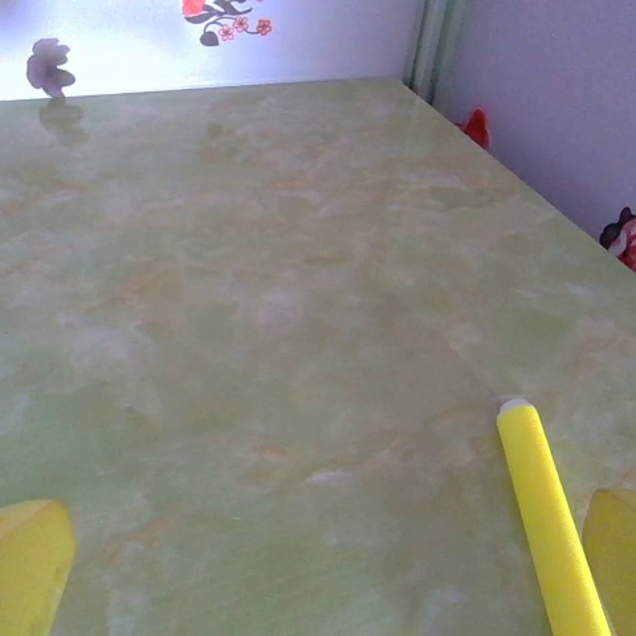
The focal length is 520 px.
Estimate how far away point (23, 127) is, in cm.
35.6
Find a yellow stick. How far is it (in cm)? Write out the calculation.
Location: (570, 595)
Endpoints: (524, 529), (570, 514)
Span in pixels = √((570 - 524)² + (529 - 514)²) = 48 px
Physical span ≈ 1.5 cm
Depth = focal length · physical span / span in pixels = 520 · 1.5 / 48 = 16.2 cm
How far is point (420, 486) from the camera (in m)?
0.18
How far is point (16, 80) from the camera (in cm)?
37.9
